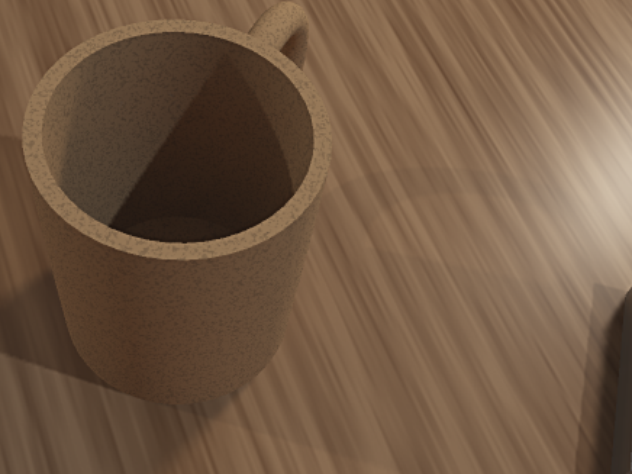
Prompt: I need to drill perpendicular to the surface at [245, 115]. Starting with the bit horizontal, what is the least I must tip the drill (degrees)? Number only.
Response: 1

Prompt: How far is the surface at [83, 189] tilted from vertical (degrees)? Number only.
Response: 1

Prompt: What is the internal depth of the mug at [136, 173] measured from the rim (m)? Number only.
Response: 0.079

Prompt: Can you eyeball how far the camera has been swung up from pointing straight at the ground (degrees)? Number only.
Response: 35

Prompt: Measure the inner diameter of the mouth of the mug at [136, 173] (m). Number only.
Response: 0.063

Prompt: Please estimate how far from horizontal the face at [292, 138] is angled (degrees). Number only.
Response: 89

